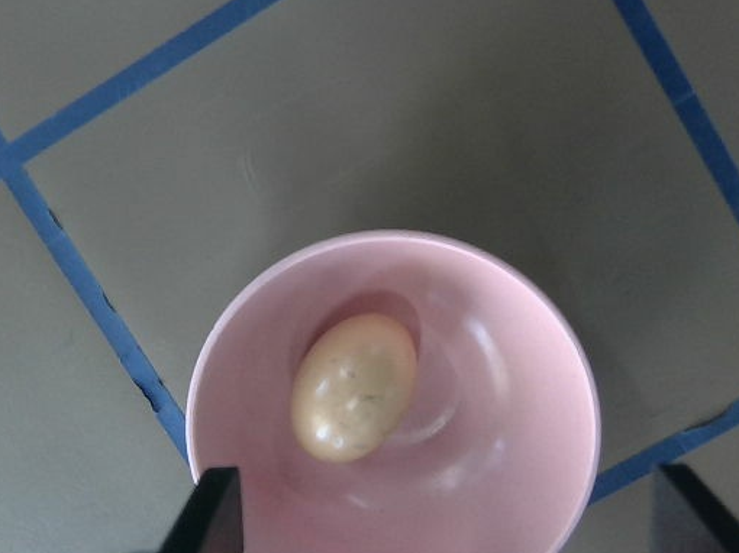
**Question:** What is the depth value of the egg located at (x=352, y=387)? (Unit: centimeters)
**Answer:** about 24.4 centimeters

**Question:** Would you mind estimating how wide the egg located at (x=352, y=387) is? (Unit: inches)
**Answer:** about 1.7 inches

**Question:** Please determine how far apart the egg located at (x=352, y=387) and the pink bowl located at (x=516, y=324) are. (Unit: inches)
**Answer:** about 2.5 inches

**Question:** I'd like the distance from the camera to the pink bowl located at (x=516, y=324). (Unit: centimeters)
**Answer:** about 23.7 centimeters

